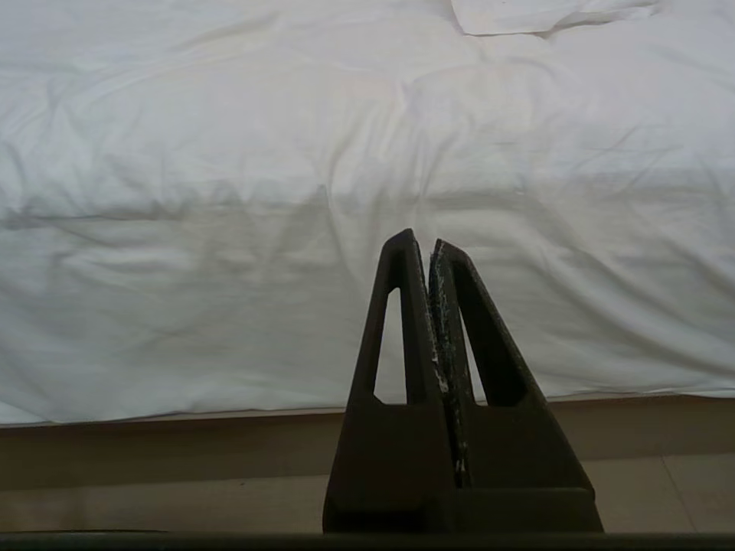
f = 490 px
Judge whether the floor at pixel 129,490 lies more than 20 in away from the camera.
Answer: Yes.
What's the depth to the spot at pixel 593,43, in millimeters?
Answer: 465 mm.
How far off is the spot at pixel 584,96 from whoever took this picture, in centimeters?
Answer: 37.3 cm.
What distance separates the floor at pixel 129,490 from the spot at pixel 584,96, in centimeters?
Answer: 80.0 cm.
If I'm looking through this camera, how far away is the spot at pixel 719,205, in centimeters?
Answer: 35.8 cm.
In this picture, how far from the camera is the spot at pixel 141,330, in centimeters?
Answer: 42.8 cm.
